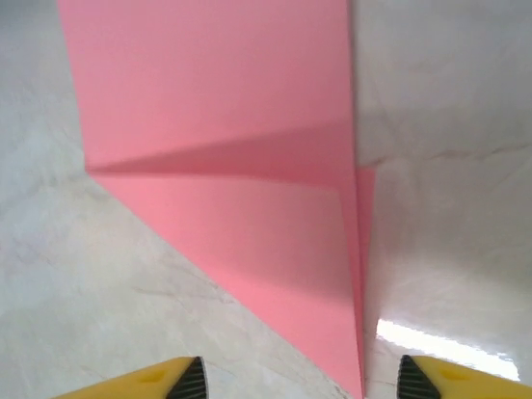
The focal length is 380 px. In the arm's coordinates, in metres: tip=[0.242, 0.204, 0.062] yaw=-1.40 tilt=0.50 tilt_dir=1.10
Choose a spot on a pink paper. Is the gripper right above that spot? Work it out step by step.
Pink paper: pixel (216, 101)
Spot straight below the gripper: (359, 304)
Offset right in the image ≈ -0.058 m
Offset up in the image ≈ 0.077 m
Image right, in the arm's axes = (cos(yaw), sin(yaw)) = (cos(-1.40), sin(-1.40)) = (0.170, -0.985)
Image up, in the arm's axes = (-sin(yaw), cos(yaw)) = (0.985, 0.170)
Move = offset right × image right + offset up × image up = -0.058 × (0.170, -0.985) + 0.077 × (0.985, 0.170) = (0.066, 0.070) m
Goal = tip + move = (0.242, 0.204) + (0.066, 0.070) = (0.308, 0.274) m
Distance to move = √(0.066² + 0.070²) = 0.096 m
Lined up (within 0.02 m)? 0.096 ≥ 0.02, so no
